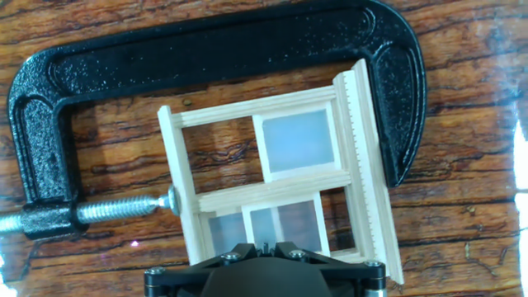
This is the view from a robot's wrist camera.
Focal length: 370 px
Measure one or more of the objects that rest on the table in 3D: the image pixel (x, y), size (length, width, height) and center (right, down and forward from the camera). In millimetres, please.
wooden miniature window frame: [356, 167], [150, 147, 24], [12, 30, 274] mm

